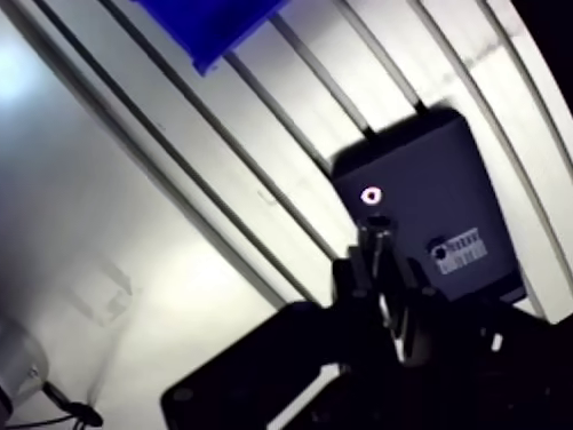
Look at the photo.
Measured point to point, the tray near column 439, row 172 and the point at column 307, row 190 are 5 inches apart.
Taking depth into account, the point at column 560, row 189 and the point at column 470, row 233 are 4 inches apart.
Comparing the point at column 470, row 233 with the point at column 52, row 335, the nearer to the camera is the point at column 470, row 233.
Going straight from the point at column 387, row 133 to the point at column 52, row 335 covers 19 inches.
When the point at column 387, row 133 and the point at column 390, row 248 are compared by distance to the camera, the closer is the point at column 390, row 248.
